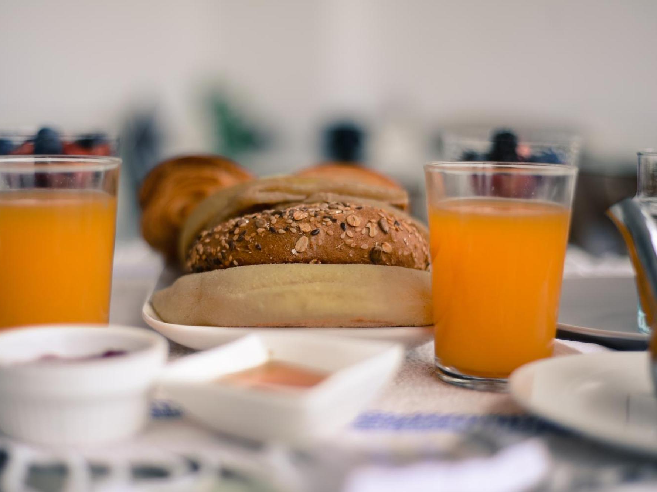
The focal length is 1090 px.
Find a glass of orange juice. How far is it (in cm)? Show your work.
Pixel: (496, 264)
Edges: (482, 388), (507, 164)
Apparent size = sqrt((507 - 482)^2 + (388 - 164)^2) = 225 px
Real size ≈ 11.8 cm
Depth = focal length * real size / apparent size = 1090 * 11.8 / 225 = 57.2 cm
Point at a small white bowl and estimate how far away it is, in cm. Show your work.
Pixel: (272, 406)
Edges: (170, 395), (394, 372)
Apparent size = sqrt((394 - 170)^2 + (395 - 372)^2) = 225 px
Real size ≈ 10.0 cm
Depth = focal length * real size / apparent size = 1090 * 10.0 / 225 = 48.4 cm
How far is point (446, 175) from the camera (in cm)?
57.8
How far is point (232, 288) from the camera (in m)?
0.61
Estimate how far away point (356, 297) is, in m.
0.60
